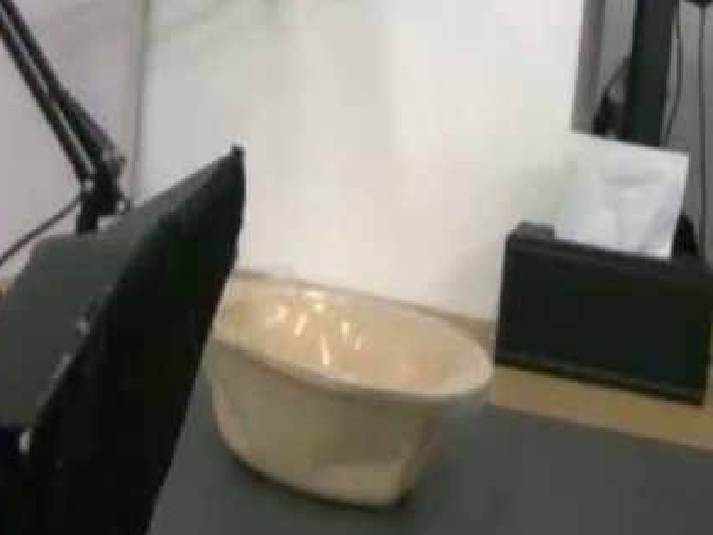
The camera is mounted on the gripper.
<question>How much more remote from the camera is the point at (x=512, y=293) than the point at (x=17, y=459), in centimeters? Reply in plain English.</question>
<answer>The extra depth of the point at (x=512, y=293) over the point at (x=17, y=459) is 68.5 centimeters.</answer>
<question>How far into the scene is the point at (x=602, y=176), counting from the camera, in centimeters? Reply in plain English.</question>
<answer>From the lens, the point at (x=602, y=176) is about 81.3 centimeters away.</answer>
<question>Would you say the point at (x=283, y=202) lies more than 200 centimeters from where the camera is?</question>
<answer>no</answer>
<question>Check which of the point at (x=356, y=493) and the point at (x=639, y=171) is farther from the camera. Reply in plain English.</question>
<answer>Of the point at (x=356, y=493) and the point at (x=639, y=171), the one farther from the camera is the point at (x=639, y=171).</answer>
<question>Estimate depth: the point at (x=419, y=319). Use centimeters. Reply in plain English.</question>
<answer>The point at (x=419, y=319) appears at a camera distance of 56.2 centimeters.</answer>
